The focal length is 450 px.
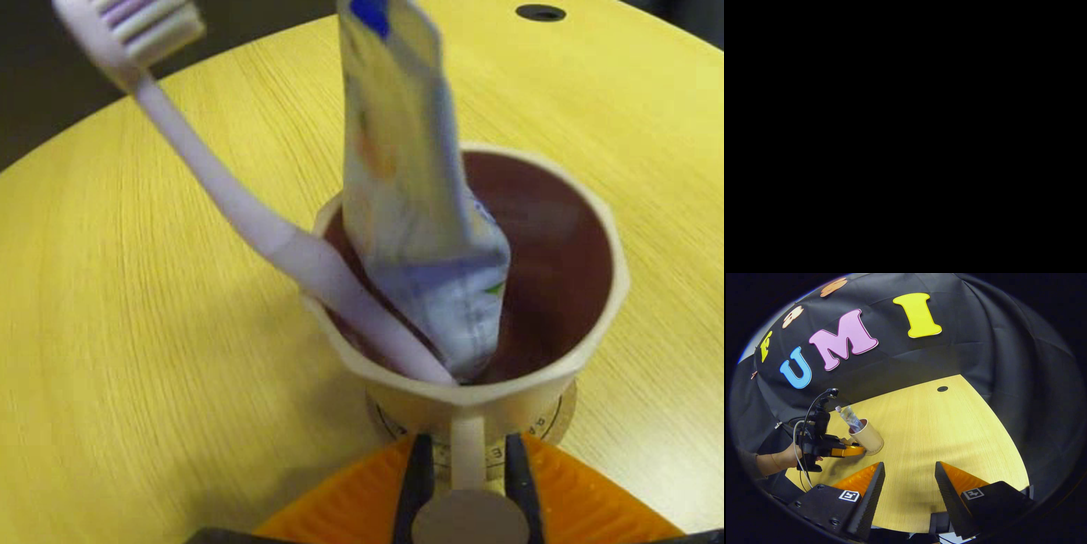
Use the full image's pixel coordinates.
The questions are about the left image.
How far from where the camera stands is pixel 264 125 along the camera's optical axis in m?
0.309

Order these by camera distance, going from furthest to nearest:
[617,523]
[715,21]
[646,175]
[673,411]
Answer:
[715,21] → [646,175] → [673,411] → [617,523]

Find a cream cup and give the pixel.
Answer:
(474, 386)

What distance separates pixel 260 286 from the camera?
0.234 m

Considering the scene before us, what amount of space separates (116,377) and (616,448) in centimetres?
25.5

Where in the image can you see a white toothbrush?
(209, 164)

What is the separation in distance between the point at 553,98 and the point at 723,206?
0.486 feet

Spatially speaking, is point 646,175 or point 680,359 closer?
point 680,359

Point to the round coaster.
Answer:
[549, 415]

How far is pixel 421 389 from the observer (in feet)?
0.323

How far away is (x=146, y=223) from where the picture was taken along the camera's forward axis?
0.280 meters

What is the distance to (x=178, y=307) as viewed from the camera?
0.239 m

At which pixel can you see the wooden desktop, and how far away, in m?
(112, 290), 0.255 m

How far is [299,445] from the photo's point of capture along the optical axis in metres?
0.185

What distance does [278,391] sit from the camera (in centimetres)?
20.1

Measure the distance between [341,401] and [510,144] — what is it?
0.640 ft

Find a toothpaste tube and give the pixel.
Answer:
[405, 179]

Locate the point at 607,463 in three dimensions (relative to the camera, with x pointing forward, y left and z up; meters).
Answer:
(0.148, -0.095, -0.093)

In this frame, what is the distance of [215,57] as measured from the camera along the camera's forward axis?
394 millimetres

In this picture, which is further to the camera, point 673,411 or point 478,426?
point 673,411

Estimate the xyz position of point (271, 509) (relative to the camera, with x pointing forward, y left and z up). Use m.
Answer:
(0.171, 0.047, -0.119)

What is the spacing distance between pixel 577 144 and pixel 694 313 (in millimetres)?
141
